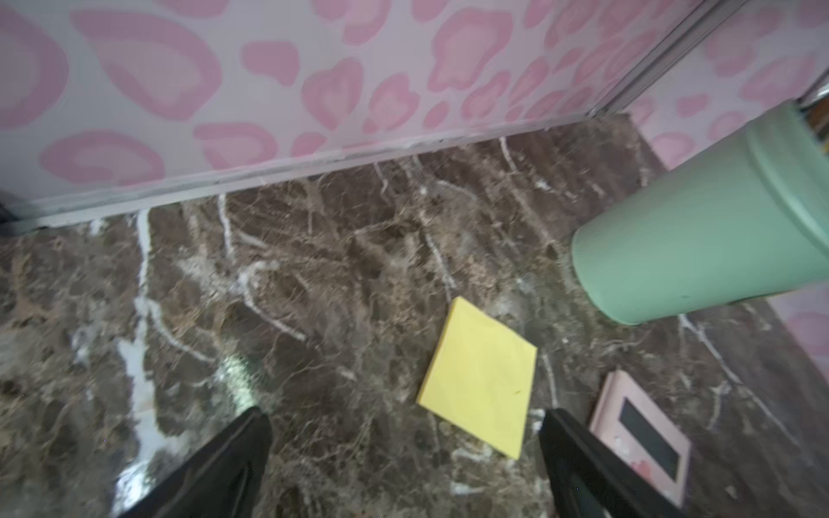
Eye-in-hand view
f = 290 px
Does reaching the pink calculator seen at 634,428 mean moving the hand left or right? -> Right
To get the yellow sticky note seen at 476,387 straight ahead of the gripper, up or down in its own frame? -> Down
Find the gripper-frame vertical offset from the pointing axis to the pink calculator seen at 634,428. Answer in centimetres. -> 11.8 centimeters down
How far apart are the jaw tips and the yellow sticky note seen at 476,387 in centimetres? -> Approx. 11.8 centimeters
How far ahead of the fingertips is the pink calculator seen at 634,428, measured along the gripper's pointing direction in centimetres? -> Approx. 7.8 centimeters
